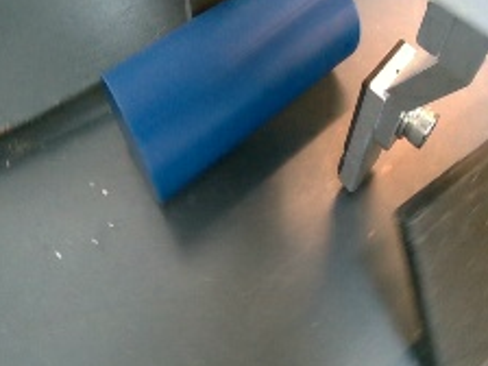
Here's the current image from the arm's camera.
The smooth blue oval plastic peg — real length (cm)? Leave out the unit.
=> 9.8
